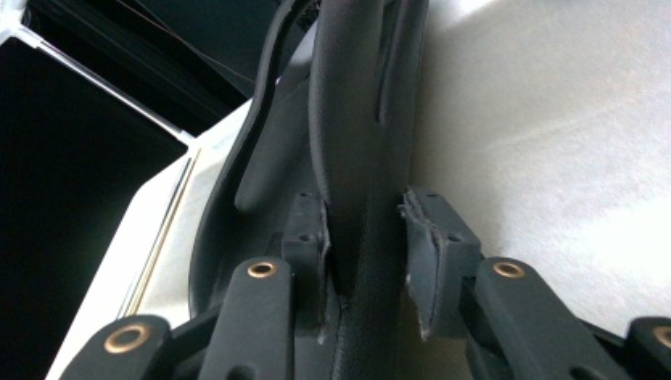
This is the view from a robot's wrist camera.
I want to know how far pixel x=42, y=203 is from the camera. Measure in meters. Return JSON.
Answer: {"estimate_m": 1.068}
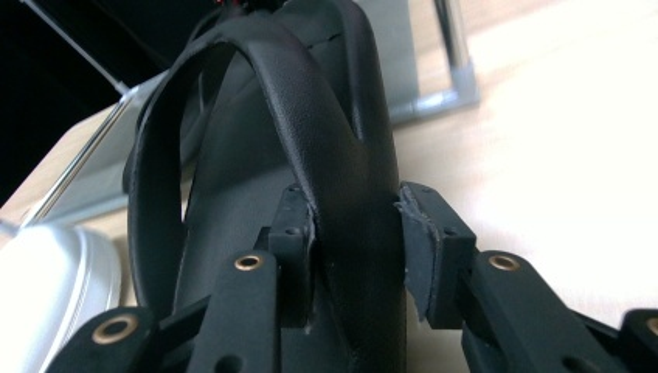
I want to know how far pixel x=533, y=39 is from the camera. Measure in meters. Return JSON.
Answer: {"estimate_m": 0.197}
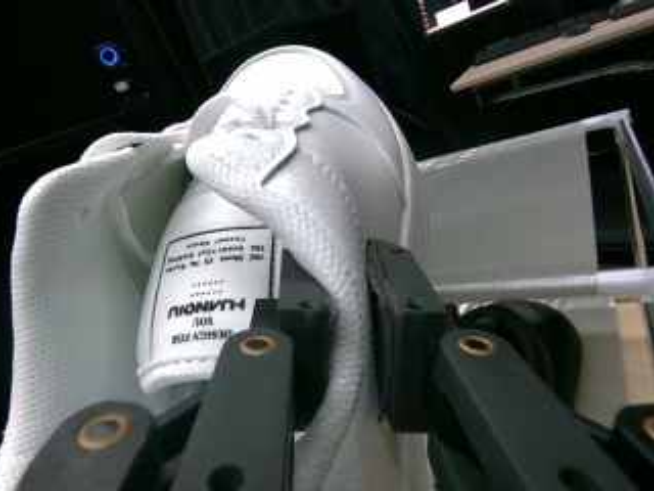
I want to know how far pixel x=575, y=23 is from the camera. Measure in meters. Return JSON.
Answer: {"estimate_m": 1.474}
